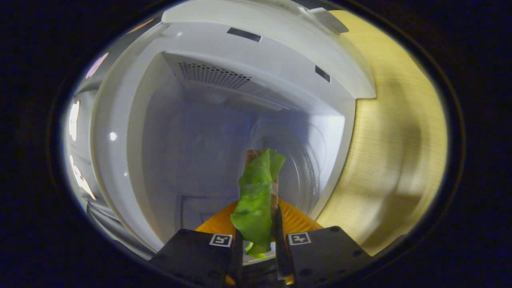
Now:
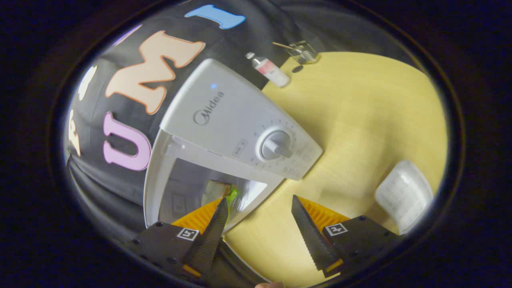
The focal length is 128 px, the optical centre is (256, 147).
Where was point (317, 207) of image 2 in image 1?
moved
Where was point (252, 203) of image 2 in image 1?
[334, 171]
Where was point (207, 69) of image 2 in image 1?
moved
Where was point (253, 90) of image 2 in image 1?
moved
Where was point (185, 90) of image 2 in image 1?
moved
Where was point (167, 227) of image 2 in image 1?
on the gripper
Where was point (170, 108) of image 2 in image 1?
moved
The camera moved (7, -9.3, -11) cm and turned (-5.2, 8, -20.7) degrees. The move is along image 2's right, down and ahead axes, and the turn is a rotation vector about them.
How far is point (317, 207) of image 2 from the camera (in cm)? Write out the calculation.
Same point in image 1: it moved, so can't triangulate
Depth by eye ≈ 10.4 cm
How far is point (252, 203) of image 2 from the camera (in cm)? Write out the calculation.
Same point in image 1: (334, 171)
Lens distortion: too large to triangulate
Depth by eye ≈ 25.8 cm
